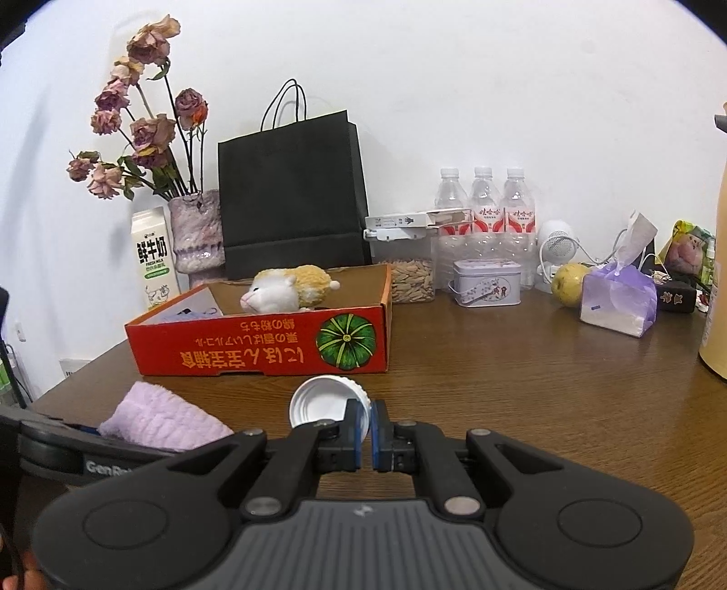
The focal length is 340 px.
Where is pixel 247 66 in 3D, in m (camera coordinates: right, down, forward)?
(-0.243, -0.551, 0.519)

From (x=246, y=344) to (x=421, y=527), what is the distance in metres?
0.315

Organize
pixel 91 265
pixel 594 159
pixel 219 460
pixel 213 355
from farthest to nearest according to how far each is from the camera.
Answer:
pixel 91 265 → pixel 594 159 → pixel 213 355 → pixel 219 460

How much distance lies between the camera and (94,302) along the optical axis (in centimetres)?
78.5

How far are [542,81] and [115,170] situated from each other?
82.0 centimetres

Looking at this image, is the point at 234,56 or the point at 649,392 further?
the point at 234,56

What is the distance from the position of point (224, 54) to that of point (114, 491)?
0.823 metres

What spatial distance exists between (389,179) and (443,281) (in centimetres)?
21.3

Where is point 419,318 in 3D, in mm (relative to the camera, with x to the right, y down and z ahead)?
(79, -13, 476)

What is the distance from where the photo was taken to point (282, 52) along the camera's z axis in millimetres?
503

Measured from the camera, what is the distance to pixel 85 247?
72.4cm

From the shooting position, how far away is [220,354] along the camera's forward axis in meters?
0.344

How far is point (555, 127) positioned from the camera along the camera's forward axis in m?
0.488

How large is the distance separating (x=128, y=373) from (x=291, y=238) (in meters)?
0.332

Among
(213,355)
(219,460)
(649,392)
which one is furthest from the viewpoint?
(213,355)

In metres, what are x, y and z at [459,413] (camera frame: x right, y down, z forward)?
(0.076, 0.067, 0.256)

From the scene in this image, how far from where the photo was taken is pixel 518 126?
0.503 meters

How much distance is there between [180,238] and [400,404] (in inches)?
19.89

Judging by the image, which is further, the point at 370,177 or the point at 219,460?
the point at 370,177

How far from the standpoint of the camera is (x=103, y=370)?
0.405 m

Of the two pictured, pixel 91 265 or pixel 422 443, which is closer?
pixel 422 443

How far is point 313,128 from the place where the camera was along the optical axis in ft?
1.508

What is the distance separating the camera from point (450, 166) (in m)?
0.556
